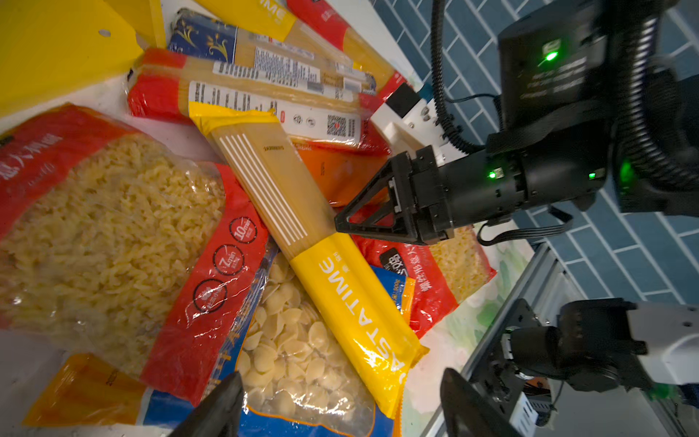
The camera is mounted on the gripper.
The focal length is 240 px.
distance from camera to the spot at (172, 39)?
11 inches.
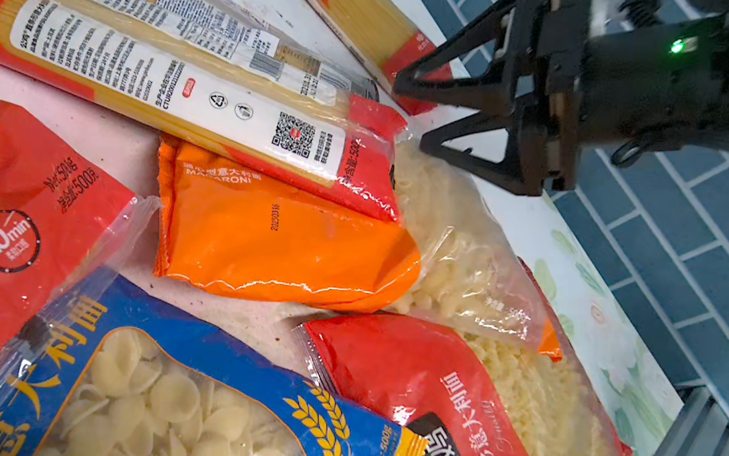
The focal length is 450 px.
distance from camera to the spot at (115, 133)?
10 inches.
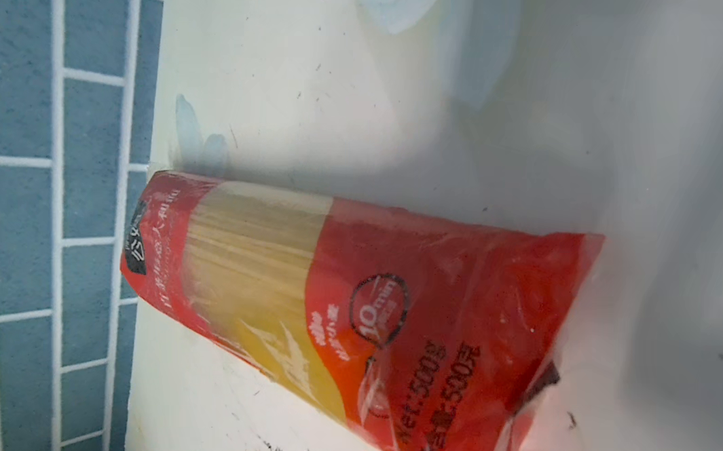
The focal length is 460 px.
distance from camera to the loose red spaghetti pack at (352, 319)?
5 inches.
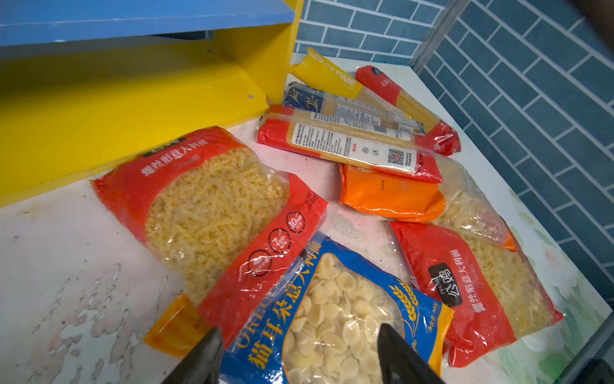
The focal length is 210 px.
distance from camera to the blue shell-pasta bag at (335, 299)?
9 inches.
